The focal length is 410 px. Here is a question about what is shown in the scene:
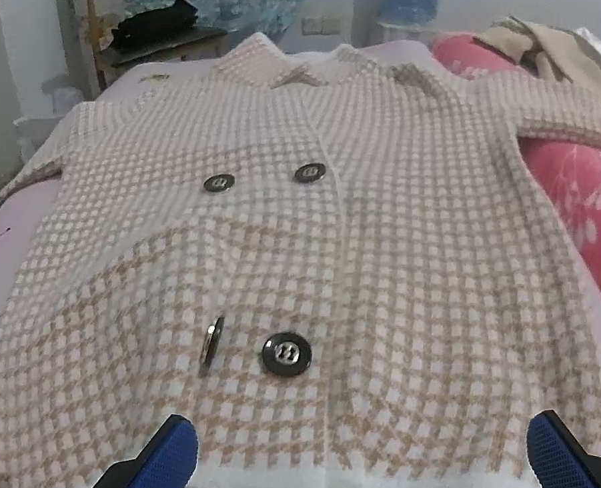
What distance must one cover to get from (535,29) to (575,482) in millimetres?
743

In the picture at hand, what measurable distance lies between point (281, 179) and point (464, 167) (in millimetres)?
155

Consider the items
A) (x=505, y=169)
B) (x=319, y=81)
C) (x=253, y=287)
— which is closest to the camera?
(x=253, y=287)

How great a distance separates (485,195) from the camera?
0.972 feet

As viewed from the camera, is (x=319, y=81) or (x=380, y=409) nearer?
(x=380, y=409)

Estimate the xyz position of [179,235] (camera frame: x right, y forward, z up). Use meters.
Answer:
(-0.079, 0.258, 0.007)

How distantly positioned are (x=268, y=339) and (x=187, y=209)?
144mm

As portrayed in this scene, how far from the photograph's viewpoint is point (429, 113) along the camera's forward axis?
0.415 metres

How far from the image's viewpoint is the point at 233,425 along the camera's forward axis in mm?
179

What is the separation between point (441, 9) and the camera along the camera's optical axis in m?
1.543

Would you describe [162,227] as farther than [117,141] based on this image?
No

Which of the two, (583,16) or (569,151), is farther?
(583,16)

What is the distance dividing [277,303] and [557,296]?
6.78 inches

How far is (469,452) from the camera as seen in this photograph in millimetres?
158

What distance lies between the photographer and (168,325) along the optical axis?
0.659 feet

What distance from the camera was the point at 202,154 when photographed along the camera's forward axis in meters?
0.376

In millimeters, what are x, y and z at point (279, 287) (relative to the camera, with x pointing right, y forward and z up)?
(-13, 248, -26)

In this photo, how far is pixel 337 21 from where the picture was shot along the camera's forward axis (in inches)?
66.76

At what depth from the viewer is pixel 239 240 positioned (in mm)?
279

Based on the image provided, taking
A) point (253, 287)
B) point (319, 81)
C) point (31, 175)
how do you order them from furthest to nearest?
point (319, 81), point (31, 175), point (253, 287)

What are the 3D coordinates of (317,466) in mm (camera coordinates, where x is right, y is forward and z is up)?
(5, 164, -99)

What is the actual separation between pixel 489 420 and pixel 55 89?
197.8 centimetres

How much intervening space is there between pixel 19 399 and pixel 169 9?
1373 millimetres
